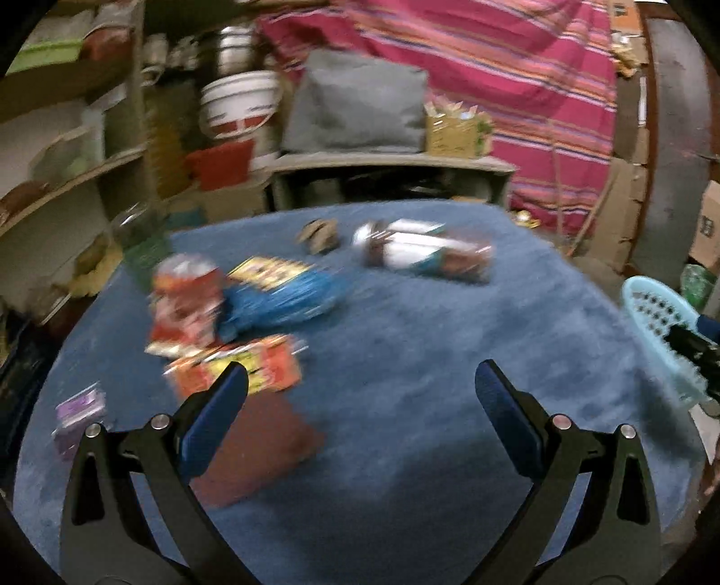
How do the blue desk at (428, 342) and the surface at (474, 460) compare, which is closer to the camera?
Going with the surface at (474, 460).
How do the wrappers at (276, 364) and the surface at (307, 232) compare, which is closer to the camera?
Going with the wrappers at (276, 364).
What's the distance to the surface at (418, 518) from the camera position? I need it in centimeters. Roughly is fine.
The surface at (418, 518) sits about 11 cm away.
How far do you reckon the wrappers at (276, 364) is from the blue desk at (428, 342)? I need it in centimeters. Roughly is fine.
I'd say 12 cm.
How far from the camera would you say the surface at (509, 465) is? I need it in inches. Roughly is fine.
Depth: 5 in.
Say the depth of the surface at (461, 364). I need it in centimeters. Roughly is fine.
Looks like 20 cm.
